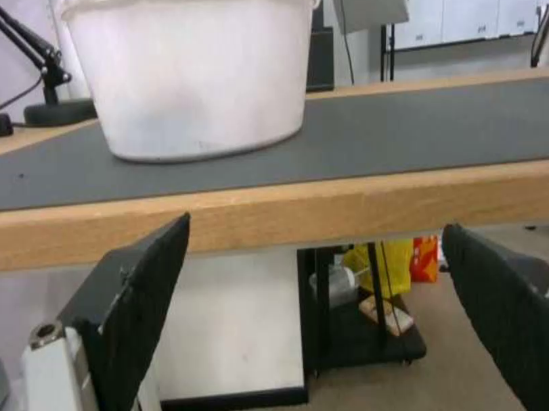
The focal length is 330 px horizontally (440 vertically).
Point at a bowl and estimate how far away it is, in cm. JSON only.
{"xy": [195, 71], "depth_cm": 23.4}
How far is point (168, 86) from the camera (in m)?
0.234
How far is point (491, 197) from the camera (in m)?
0.192
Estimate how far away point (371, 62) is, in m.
2.792
